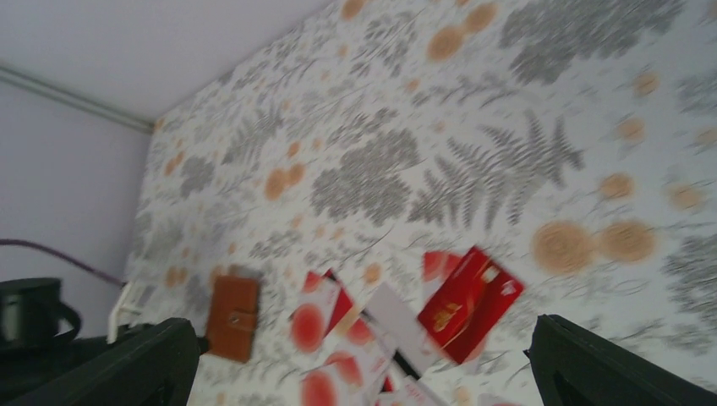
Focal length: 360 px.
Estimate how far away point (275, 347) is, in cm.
43.0
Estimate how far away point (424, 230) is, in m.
0.344
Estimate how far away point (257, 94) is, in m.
0.594
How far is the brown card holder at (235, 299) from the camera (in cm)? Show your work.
True span ≈ 10.3 cm
Opposite edges: (226, 358), (240, 277)
Span in pixels = √((240 − 226)² + (358 − 277)²) = 82 px
Distance = focal length × true span / span in pixels = 360 × 10.3 / 82 = 45.2 cm
